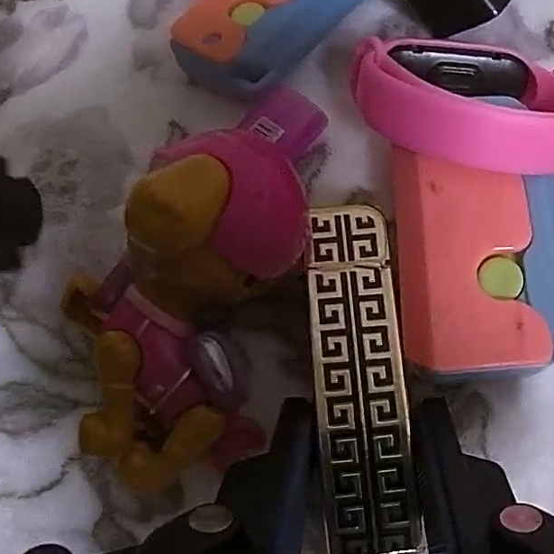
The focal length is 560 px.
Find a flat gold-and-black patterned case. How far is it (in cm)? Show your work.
Pixel: (358, 355)
Endpoints: (312, 386), (404, 376)
Apparent span = sqrt((404 - 312)**2 + (386 - 376)**2) = 93 px
Physical span ~ 1.9 cm
Depth = focal length * physical span / apparent span = 560 * 1.9 / 93 = 11.4 cm
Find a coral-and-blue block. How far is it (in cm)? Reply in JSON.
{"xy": [478, 265], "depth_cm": 11.8}
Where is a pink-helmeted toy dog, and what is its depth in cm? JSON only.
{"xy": [186, 301], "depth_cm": 11.0}
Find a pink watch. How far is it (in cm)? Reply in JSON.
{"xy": [469, 107], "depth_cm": 11.4}
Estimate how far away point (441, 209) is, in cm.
12.2
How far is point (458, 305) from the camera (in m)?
0.11
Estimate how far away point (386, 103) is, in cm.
12.2
